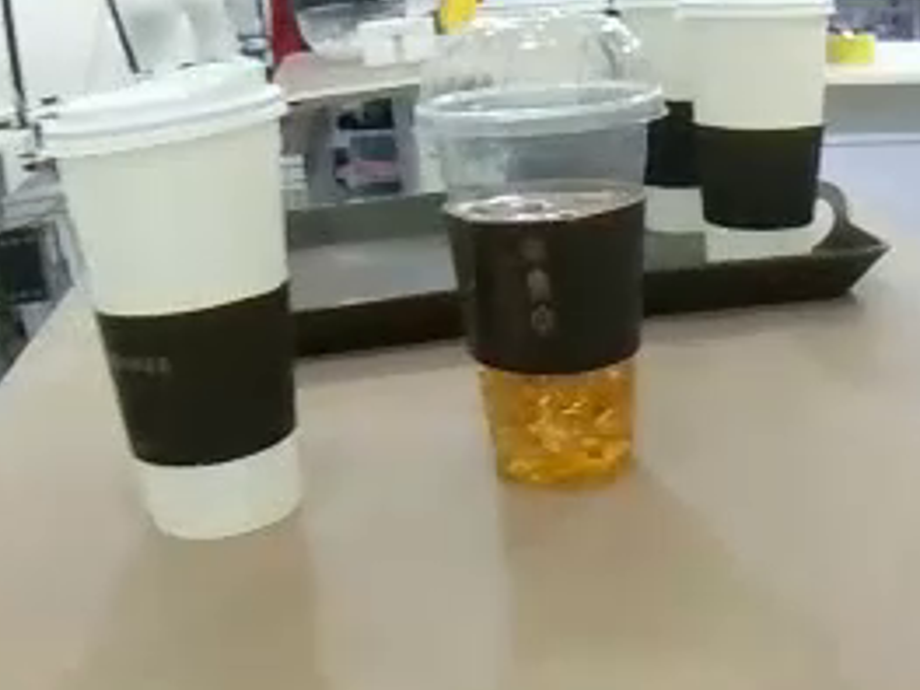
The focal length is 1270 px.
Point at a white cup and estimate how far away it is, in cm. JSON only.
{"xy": [162, 155], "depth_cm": 40.6}
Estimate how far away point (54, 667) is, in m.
0.397
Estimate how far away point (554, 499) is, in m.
0.478
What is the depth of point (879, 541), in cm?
42.0
